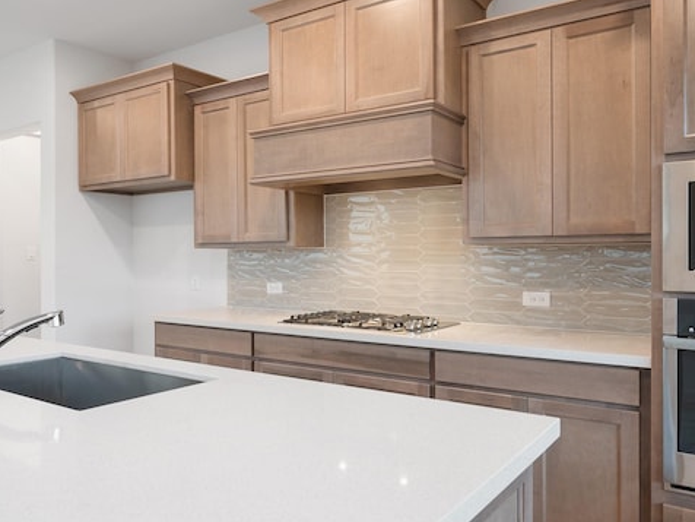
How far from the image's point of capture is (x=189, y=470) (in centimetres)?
93

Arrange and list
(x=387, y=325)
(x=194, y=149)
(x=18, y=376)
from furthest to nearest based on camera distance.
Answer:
(x=194, y=149), (x=387, y=325), (x=18, y=376)

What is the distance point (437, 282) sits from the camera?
334 centimetres

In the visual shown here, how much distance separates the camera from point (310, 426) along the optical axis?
1.20 meters

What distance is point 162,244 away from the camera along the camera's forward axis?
15.0 feet

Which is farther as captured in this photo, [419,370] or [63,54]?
[63,54]

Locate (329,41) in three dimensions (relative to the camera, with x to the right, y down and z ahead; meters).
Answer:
(-0.09, -1.09, 3.04)

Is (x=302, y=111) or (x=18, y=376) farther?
(x=302, y=111)

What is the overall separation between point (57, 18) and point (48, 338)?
2.17 metres

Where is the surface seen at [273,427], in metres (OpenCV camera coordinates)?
(-0.15, 0.33, 1.19)

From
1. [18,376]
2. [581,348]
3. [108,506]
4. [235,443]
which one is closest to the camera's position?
[108,506]

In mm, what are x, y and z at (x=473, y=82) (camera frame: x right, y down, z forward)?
(584, -829, 2891)

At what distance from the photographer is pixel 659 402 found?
84.6 inches

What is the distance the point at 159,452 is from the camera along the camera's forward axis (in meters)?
1.02

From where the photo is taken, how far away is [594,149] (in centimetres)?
260

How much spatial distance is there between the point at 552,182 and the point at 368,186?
1.13 meters

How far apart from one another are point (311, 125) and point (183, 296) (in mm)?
1983

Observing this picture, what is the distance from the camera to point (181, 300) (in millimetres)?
4472

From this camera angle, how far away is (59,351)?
6.78ft

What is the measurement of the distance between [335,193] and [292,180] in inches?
22.2

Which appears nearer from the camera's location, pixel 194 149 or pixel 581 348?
pixel 581 348

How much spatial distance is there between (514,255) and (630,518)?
4.22ft

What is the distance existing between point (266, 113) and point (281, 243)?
2.55 feet
